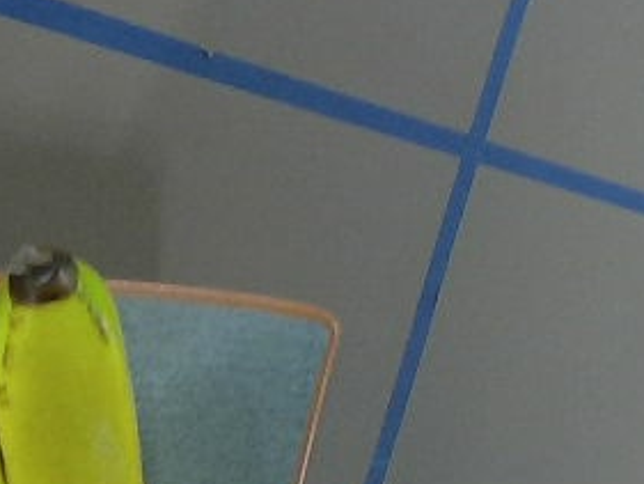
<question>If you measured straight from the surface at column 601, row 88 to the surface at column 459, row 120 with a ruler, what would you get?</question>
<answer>3.4 in</answer>
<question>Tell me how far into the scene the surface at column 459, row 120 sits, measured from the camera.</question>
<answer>17.3 in</answer>
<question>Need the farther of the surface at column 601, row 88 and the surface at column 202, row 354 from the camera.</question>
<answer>The surface at column 601, row 88</answer>
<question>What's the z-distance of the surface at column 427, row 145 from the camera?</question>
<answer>17.0 in</answer>
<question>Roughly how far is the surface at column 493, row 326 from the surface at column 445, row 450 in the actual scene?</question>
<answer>2.3 in</answer>
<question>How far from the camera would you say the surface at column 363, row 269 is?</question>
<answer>17.0 in</answer>
